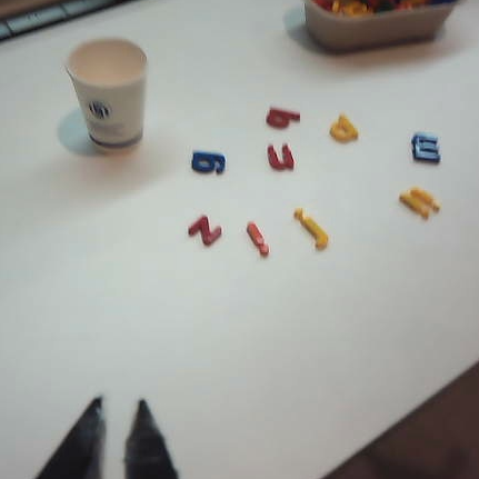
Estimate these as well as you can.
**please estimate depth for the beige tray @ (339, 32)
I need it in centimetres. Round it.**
That's 56 centimetres.

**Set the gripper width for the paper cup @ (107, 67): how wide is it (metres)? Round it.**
About 0.06 metres, judging by the image.

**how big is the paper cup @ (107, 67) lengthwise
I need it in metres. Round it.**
0.10 metres end to end.

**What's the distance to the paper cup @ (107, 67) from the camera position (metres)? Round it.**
Somewhere near 0.47 metres.

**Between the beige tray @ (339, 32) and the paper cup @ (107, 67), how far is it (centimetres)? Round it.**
Approximately 27 centimetres.

